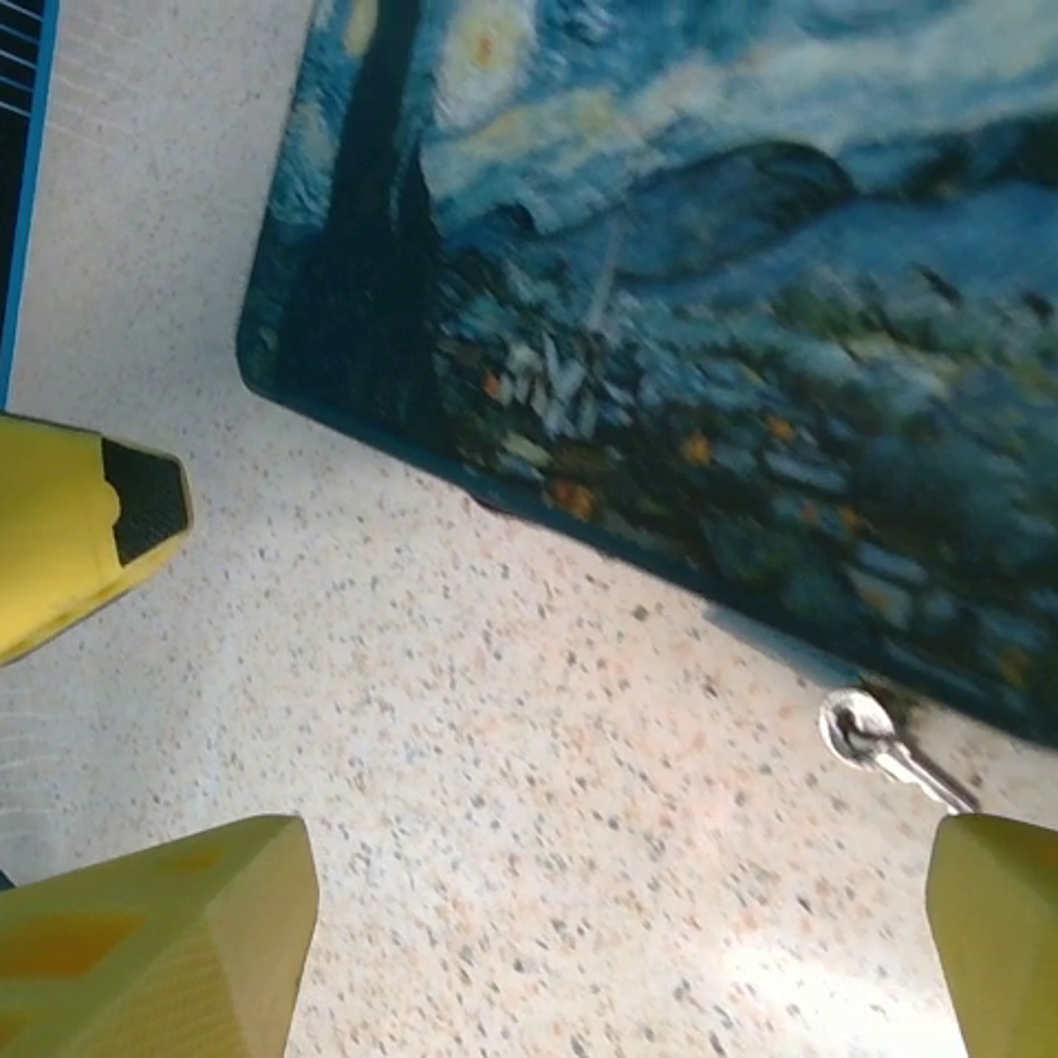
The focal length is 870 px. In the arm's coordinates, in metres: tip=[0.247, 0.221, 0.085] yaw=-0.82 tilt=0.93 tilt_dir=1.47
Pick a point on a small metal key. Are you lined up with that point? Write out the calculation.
Small metal key: pixel (860, 732)
Where the gripper would land, going straight down: (906, 796)
Error right in the image ≈ -0.007 m
Error up in the image ≈ 0.010 m
Image right, in the arm's axes = (cos(yaw), sin(yaw)) = (cos(-0.82), sin(-0.82)) = (0.682, -0.731)
Image up, in the arm's axes = (-sin(yaw), cos(yaw)) = (0.731, 0.682)
Move = error right · image right + error up · image up = -0.007 · (0.682, -0.731) + 0.010 · (0.731, 0.682) = (0.003, 0.012) m
Target = tip + move = (0.247, 0.221) + (0.003, 0.012) = (0.250, 0.233) m
Length of the move = √(0.003² + 0.012²) = 0.012 m
Lined up (within 0.02 m)? 0.012 < 0.02, so yes
